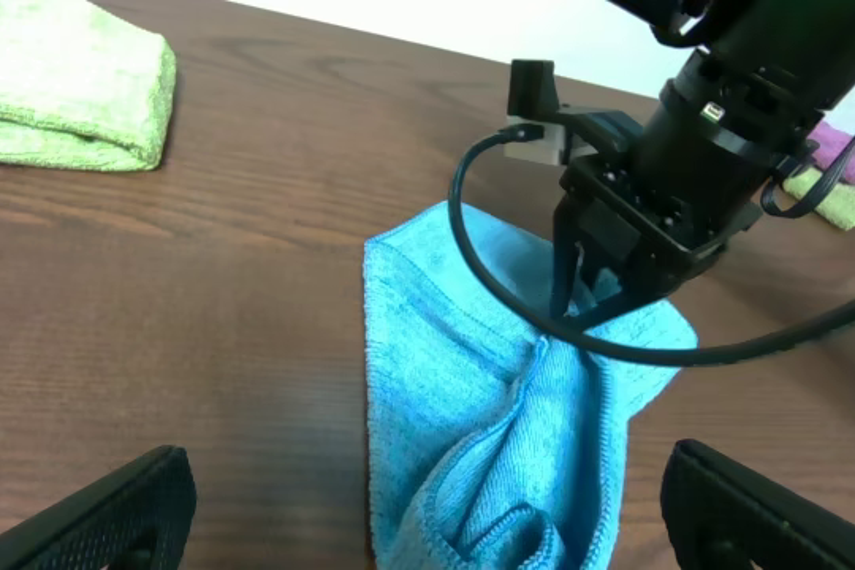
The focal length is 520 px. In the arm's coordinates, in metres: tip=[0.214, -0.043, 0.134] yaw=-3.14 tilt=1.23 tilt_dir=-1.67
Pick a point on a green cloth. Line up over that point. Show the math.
Green cloth: pixel (43, 79)
Spot straight below the gripper: below the picture
Error right in the picture ≈ -0.202 m
Error up in the picture ≈ 0.253 m
Picture right, in the arm's axes = (cos(yaw), sin(yaw)) = (cos(-3.14), sin(-3.14)) = (-1.000, -0.002)
Picture up, in the arm's axes = (-sin(yaw), cos(yaw)) = (0.002, -1.000)
Move = error right · picture right + error up · picture up = -0.202 · (-1.000, -0.002) + 0.253 · (0.002, -1.000) = (0.203, -0.253) m
New position = tip + move = (0.214, -0.043) + (0.203, -0.253) = (0.417, -0.296) m
Length of the move = √(0.203² + (-0.253)²) = 0.324 m
Already lined up (within 0.02 m)? 0.324 ≥ 0.02, so no
